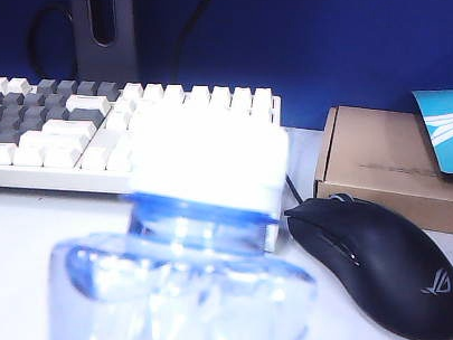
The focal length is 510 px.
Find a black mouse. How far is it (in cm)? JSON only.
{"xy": [389, 266], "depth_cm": 27.8}
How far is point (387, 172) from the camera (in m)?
0.387
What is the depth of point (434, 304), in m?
0.265
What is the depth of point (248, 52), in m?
0.514
